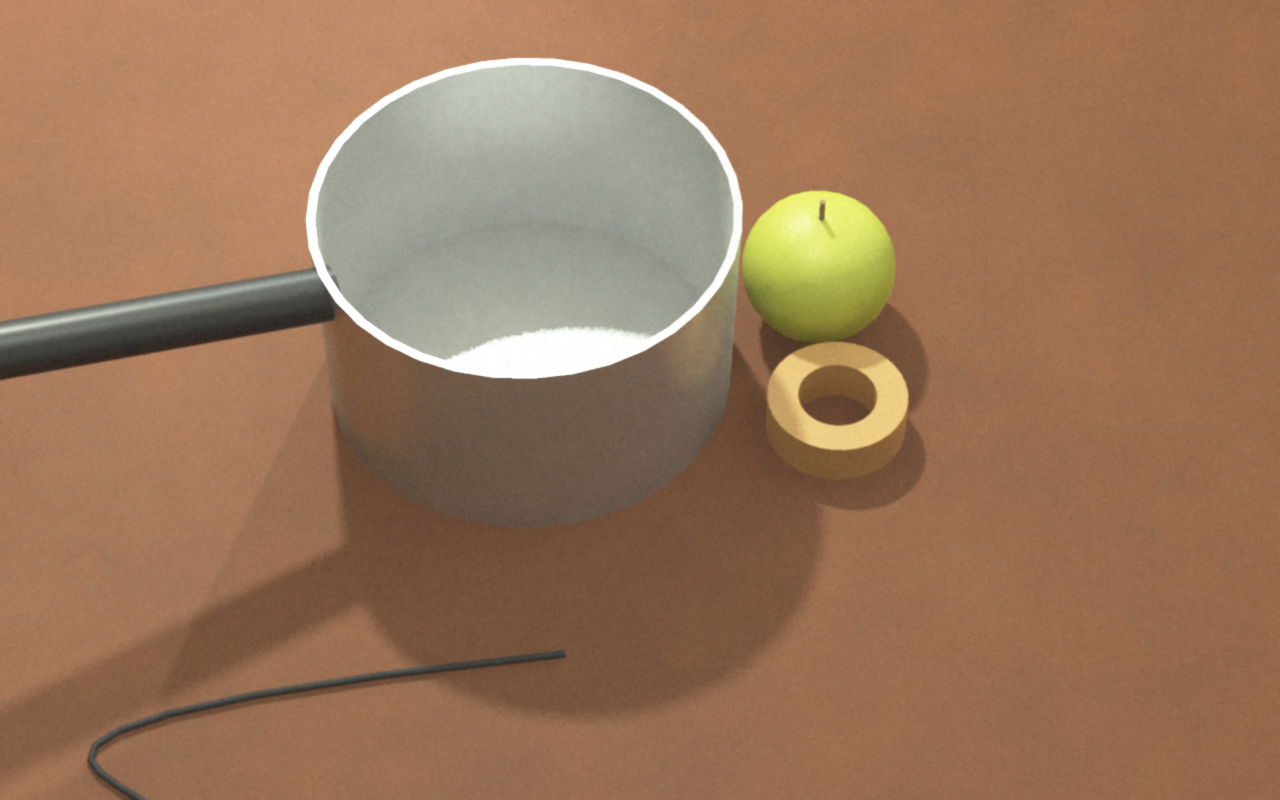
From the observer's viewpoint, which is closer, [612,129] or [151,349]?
[151,349]

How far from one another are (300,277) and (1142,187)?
386 mm

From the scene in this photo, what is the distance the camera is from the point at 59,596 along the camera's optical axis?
1328 millimetres

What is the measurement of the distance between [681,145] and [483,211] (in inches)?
4.25

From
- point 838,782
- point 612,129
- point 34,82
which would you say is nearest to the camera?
point 838,782

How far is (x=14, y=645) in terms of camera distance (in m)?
1.313

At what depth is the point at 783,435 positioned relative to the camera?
4.466ft

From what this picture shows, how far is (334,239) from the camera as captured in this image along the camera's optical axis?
4.502 ft

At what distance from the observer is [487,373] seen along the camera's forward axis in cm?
127.7

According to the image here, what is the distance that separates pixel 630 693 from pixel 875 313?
0.200m

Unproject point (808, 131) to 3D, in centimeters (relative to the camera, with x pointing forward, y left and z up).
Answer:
(149.0, -7.4, 11.8)

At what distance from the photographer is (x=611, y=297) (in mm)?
1423

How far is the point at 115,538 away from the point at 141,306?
0.371ft

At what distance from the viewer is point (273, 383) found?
1397mm

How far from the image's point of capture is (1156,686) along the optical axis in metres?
1.301

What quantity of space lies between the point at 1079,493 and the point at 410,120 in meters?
0.309

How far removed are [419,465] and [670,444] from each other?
0.099 meters

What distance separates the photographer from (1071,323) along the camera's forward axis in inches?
55.87

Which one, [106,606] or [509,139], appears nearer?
[106,606]

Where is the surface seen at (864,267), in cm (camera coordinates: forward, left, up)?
(137.4, -9.1, 5.3)

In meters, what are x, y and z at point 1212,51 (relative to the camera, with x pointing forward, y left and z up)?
(1.523, -0.256, 0.156)

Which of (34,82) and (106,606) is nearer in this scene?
(106,606)

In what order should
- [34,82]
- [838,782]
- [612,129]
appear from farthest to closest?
1. [34,82]
2. [612,129]
3. [838,782]
